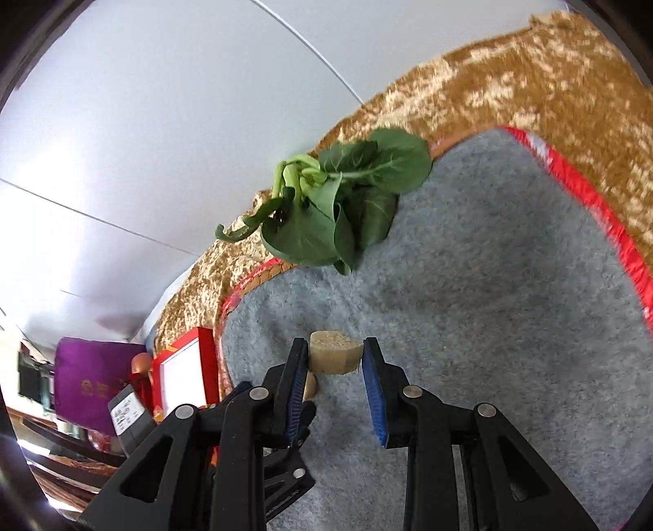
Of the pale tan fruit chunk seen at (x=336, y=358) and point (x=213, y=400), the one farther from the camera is point (x=213, y=400).
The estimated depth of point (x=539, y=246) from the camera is 119 millimeters.
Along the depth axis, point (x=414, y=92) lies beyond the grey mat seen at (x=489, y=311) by 65 millimeters.
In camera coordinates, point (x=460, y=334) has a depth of 148 millimeters.
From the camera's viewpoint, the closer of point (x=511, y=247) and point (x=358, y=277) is point (x=511, y=247).
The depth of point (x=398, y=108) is 217 millimeters.
